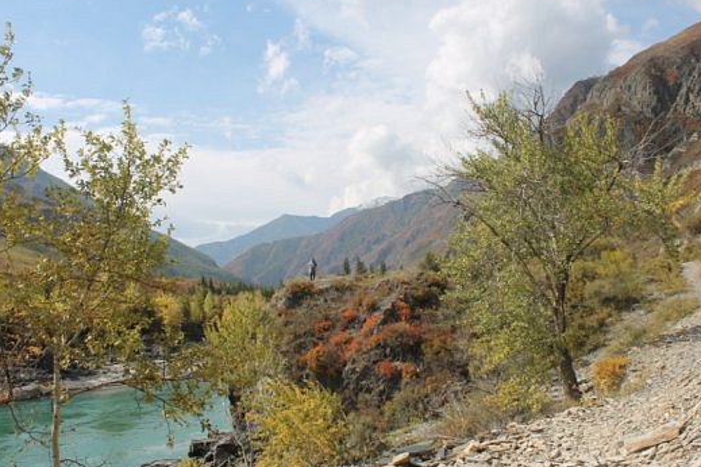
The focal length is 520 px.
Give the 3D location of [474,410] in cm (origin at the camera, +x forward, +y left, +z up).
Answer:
(1564, -374, -536)

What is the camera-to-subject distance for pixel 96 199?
9493 mm

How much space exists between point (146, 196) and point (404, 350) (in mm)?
20980

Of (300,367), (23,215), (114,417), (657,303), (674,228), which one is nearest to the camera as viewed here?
(23,215)

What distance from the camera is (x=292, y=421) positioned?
15.5 metres

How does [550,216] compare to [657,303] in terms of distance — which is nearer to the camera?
[550,216]

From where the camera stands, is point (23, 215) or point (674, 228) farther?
point (674, 228)

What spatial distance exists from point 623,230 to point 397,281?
18.1 m

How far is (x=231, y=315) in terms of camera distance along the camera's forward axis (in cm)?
2556

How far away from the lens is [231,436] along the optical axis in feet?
96.9

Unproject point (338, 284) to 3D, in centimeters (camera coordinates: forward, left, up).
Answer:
(3568, 83, -348)

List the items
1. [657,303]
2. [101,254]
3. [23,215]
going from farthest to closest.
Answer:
1. [657,303]
2. [101,254]
3. [23,215]

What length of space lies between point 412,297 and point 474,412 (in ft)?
55.0

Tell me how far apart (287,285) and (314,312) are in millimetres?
3387

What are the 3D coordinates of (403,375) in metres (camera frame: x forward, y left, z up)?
(26.99, -2.74, -7.41)

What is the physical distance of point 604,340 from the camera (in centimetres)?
2249

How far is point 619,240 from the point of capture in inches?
1444

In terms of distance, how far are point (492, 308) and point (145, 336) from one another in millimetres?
10844

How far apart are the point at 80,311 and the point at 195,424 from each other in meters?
32.9

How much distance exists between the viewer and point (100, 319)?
911cm

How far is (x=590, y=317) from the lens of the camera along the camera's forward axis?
81.8 feet

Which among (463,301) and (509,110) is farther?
(463,301)

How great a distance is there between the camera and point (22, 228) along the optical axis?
7.78 m
